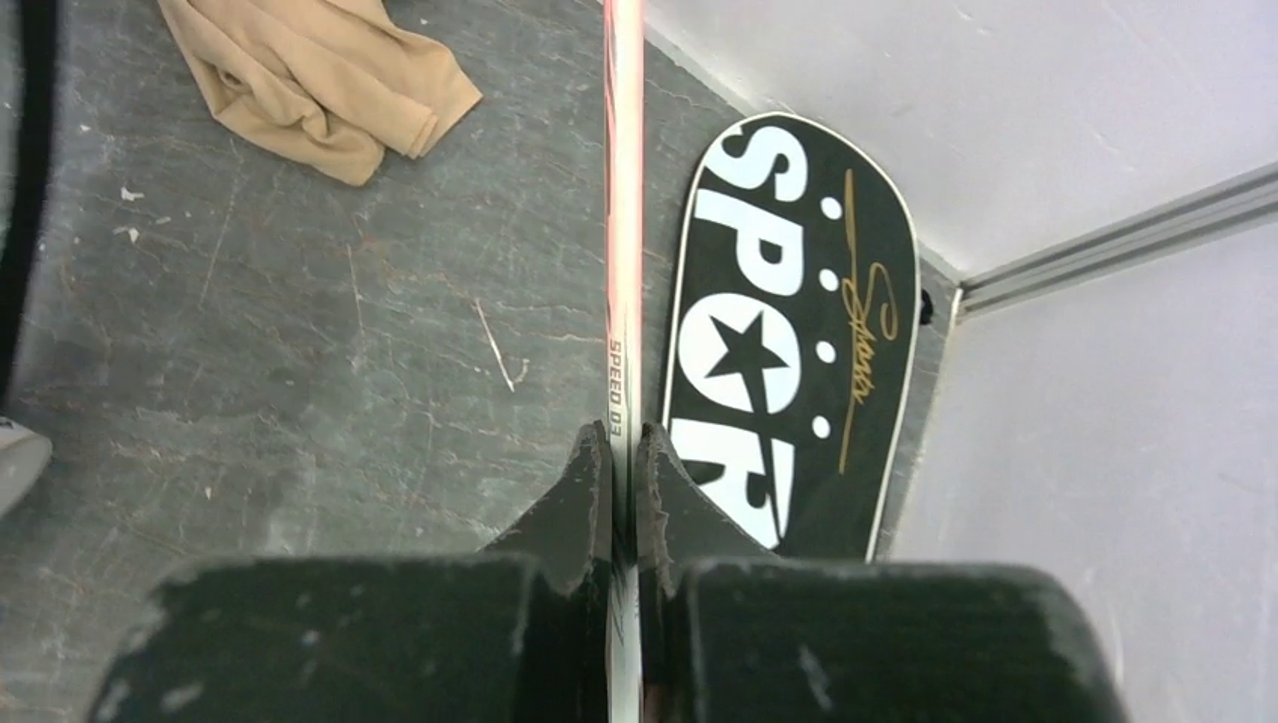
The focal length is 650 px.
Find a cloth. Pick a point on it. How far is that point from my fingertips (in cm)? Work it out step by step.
Where the fingertips would meet: pixel (628, 437), depth ≈ 15.0 cm
Cloth: pixel (321, 82), depth ≈ 40.5 cm
Forward = object depth - fingertip depth = 40.5 - 15.0 = 25.5 cm
Right of the fingertips ≈ -19.5 cm
Down from the fingertips ≈ -19.3 cm
Total distance = sqrt(forward^2 + right^2 + down^2) = sqrt(25.5^2 + (-19.5)^2 + (-19.3)^2) = 37.5 cm
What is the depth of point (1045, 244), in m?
0.61
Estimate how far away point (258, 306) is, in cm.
39.9
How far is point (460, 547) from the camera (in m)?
0.42
